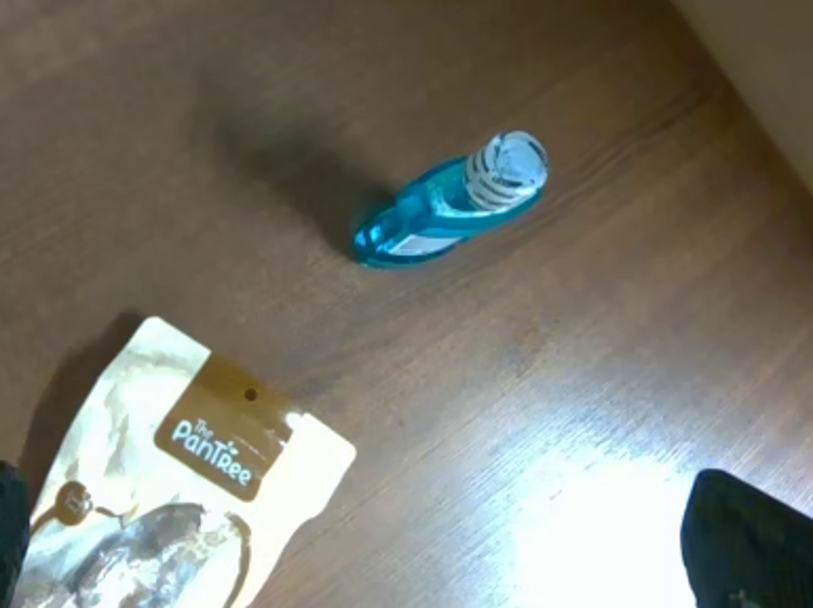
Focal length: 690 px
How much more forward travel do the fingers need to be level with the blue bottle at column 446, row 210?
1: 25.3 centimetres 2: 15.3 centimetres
1
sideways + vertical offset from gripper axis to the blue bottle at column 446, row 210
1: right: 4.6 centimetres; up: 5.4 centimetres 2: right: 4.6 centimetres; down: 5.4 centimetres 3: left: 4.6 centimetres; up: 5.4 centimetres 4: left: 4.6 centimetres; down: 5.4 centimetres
2
